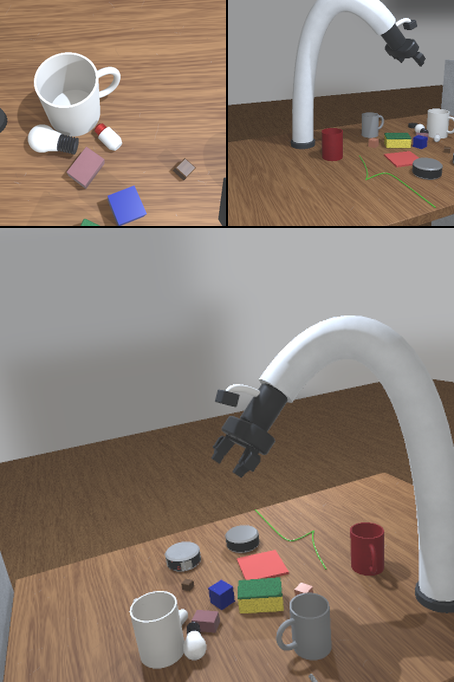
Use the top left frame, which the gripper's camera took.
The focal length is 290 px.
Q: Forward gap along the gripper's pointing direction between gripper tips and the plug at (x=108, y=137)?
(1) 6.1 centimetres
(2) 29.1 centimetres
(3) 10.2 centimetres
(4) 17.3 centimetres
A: 2
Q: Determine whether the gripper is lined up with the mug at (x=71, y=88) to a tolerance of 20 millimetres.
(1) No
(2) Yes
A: 1
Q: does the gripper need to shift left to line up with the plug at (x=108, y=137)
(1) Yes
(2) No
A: 2
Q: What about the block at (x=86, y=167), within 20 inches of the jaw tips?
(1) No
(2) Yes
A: 2
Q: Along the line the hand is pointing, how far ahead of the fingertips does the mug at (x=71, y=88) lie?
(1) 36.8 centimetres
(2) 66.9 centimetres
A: 1
